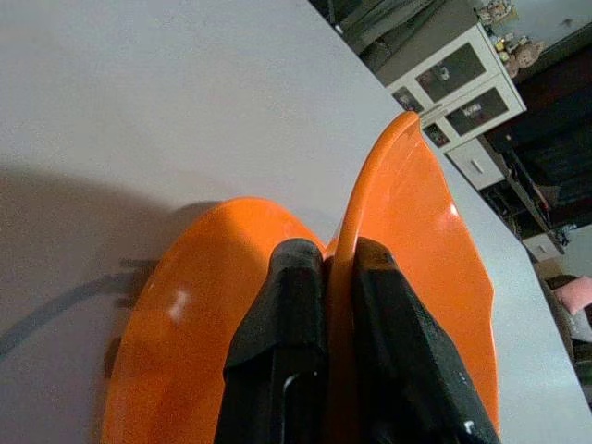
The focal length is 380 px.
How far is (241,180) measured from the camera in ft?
0.798

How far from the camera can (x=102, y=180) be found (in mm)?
171

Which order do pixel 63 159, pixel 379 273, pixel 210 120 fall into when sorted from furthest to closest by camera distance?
pixel 210 120
pixel 63 159
pixel 379 273

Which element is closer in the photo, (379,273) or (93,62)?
(379,273)

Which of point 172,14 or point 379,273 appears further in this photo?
point 172,14

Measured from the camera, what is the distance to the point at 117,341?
0.484 ft

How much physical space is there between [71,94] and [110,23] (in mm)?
64

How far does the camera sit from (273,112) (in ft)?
1.021

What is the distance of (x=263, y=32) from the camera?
357 mm

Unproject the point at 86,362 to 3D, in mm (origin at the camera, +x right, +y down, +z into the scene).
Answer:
(-78, 52, 137)

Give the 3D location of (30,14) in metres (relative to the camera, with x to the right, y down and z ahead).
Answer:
(-0.128, -0.098, 0.178)

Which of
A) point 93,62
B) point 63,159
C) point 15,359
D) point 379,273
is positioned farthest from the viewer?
point 93,62

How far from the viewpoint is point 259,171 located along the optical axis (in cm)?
26.2

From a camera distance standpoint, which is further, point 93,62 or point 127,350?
point 93,62

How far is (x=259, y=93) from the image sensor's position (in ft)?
1.006

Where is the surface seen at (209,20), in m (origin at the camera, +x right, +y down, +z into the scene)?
(-0.071, -0.157, 0.293)

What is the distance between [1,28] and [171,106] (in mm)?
83

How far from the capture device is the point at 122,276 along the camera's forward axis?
15.9 cm

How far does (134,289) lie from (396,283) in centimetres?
12.7

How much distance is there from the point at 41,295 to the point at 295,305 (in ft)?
0.379

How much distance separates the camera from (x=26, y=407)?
0.392 feet

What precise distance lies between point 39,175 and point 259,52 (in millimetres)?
238
